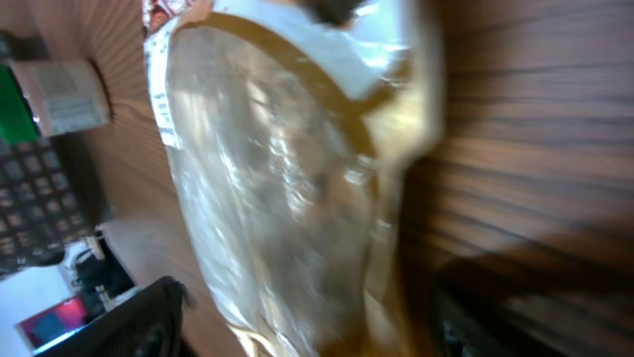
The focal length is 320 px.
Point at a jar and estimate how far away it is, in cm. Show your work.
Position in the image: (53, 100)
Edges: (51, 62), (55, 135)
Size in pixels = √((55 - 51)² + (135 - 62)²) = 73 px
Real size ≈ 6.4 cm
Depth = focal length × real size / size in pixels = 320 × 6.4 / 73 = 28.1 cm
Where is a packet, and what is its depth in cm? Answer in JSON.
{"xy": [295, 99], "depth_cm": 6.4}
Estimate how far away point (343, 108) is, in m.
0.063
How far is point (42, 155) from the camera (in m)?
0.498
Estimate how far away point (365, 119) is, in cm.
6.4
